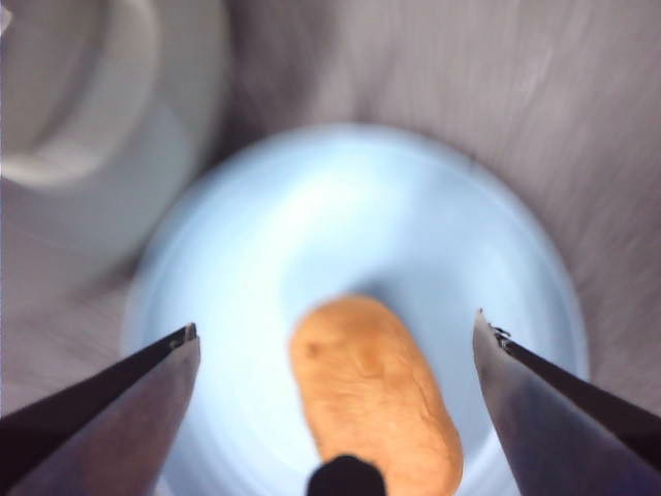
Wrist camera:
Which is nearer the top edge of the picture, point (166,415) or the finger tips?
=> the finger tips
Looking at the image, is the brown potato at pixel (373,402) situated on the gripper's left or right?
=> right
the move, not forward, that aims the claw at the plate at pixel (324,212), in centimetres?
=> 0.7 cm left / 0.6 cm up
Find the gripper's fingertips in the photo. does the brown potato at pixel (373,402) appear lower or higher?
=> lower
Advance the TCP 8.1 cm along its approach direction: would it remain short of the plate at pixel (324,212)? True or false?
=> true
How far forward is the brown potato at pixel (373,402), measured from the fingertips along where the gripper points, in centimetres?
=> 1.8 cm
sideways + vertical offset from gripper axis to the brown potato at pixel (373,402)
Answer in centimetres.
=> 1.2 cm right / 3.8 cm down
